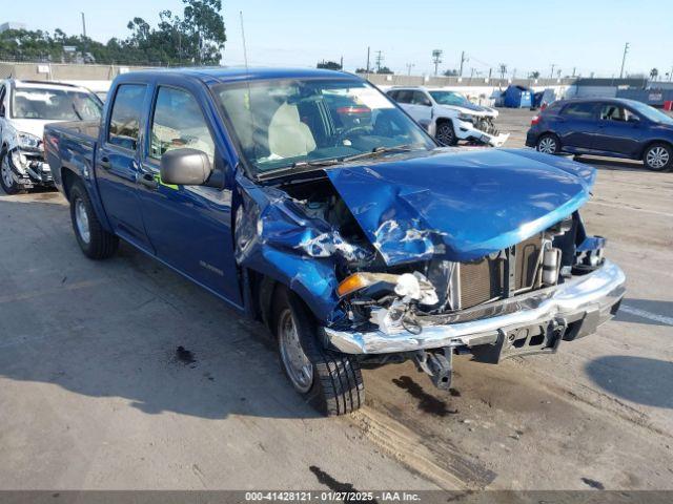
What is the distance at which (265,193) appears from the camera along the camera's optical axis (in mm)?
3396

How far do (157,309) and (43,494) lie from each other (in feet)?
7.68

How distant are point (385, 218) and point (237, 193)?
1120mm

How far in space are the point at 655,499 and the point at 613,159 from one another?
48.3 feet

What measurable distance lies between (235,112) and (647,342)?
354 cm

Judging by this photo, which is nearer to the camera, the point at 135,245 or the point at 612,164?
the point at 135,245

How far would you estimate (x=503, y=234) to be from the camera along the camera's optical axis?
2.88 meters

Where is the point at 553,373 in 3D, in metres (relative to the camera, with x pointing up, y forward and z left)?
(-0.84, 3.96, -1.50)

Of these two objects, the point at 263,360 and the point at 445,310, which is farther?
the point at 263,360

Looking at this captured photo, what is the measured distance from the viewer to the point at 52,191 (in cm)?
1034

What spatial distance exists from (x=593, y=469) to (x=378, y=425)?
3.84 feet

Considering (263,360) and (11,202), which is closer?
(263,360)

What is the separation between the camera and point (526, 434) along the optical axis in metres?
3.30

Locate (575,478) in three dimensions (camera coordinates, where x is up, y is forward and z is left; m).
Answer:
(-1.16, 2.93, -1.22)

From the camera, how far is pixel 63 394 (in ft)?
12.4

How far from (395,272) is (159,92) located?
269 cm

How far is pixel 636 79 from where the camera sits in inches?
2327

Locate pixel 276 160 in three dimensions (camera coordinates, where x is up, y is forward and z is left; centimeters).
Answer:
(62, 384, 41)

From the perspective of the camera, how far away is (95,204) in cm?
594

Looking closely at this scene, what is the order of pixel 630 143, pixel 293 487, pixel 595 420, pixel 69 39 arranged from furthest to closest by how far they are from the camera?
pixel 69 39 → pixel 630 143 → pixel 595 420 → pixel 293 487

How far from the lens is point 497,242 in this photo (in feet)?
9.37

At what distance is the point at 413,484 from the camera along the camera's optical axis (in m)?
2.90

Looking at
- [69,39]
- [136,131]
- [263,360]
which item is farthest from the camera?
[69,39]
